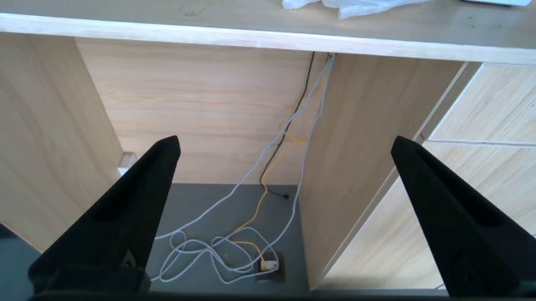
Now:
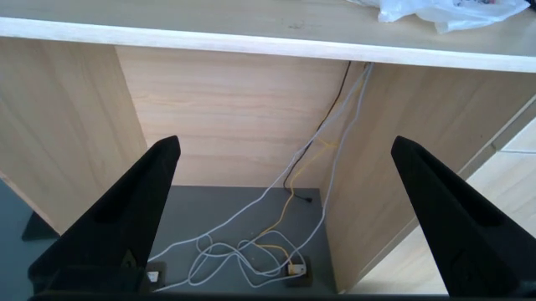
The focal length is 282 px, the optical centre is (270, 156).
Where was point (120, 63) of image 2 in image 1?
[82, 56]
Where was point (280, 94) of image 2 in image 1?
[246, 90]
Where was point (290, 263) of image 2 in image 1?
[262, 259]
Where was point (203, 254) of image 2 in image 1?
[176, 251]
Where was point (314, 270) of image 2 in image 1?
[287, 266]
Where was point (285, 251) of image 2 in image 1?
[257, 247]
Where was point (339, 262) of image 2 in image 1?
[310, 258]
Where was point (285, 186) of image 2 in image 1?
[261, 182]
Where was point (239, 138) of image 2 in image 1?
[210, 134]
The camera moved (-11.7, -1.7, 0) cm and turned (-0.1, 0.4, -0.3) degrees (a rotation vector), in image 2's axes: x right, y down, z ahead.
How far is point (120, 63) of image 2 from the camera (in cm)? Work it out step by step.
Match in image 1: (82, 56)
Lens distortion: small
With the camera's turn undone = (82, 56) rotated by (0.1, -0.4, 0.3) degrees = (80, 54)
Disparity in x = 80 − 120 = -40 px
Pixels from centre = 80 − 270 = -190 px
Depth = (focal length × move right − pixels from centre × move ahead) / disparity = (282 × (-11.7) − (-190) × 0) / (-40) = (-3299.4 − 0) / (-40) = -3299.4 / (-40) = 82.5 cm
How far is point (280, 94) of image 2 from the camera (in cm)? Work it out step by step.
Match in image 1: (246, 90)
Lens distortion: small
With the camera's turn undone = (246, 90) rotated by (0.1, -0.4, 0.3) degrees = (244, 89)
Disparity in x = 244 − 280 = -36 px
Pixels from centre = 244 − 270 = -26 px
Depth = (focal length × move right − pixels from centre × move ahead) / disparity = (282 × (-11.7) − (-26) × 0) / (-36) = (-3299.4 − 0) / (-36) = -3299.4 / (-36) = 91.7 cm
